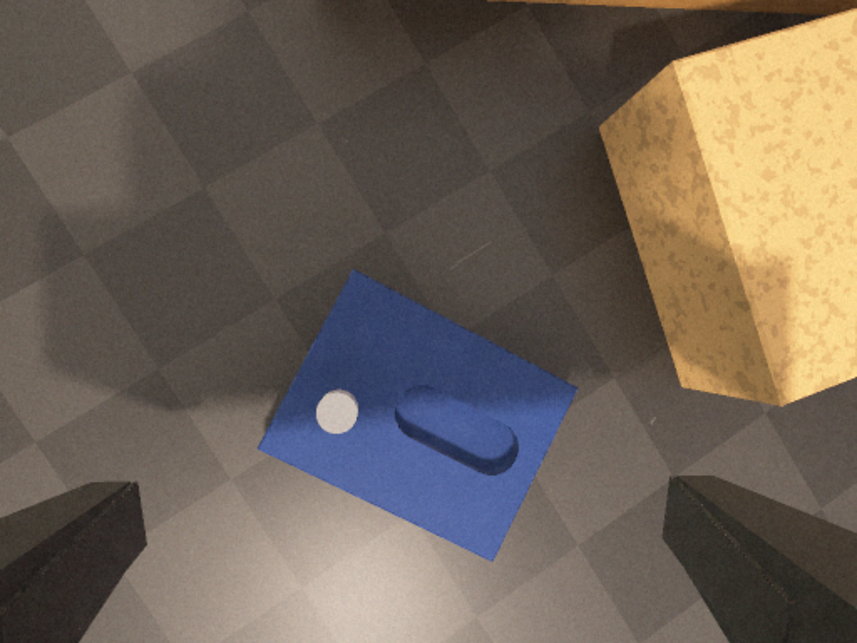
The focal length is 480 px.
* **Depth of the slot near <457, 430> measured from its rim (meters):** 0.005 metres
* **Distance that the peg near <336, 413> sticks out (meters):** 0.006 metres
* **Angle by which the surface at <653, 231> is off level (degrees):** 90°
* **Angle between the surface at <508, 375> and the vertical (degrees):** 90°
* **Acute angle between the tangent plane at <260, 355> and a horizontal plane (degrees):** 0°
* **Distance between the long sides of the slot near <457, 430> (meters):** 0.014 metres
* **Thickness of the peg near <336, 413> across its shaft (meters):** 0.009 metres
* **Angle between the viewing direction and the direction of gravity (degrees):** 7°
